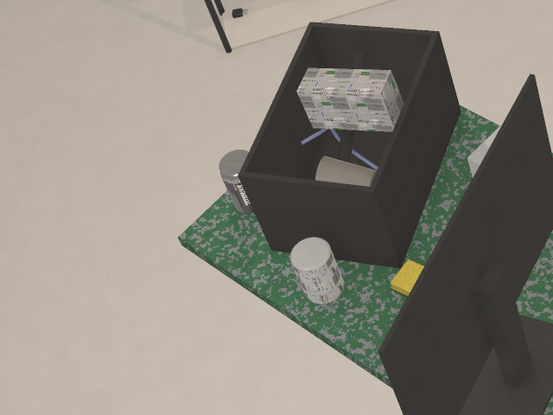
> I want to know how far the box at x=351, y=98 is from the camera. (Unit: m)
2.85
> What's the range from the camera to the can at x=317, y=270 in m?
2.81
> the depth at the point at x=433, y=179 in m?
2.99
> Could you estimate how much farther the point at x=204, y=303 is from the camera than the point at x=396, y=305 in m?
1.18
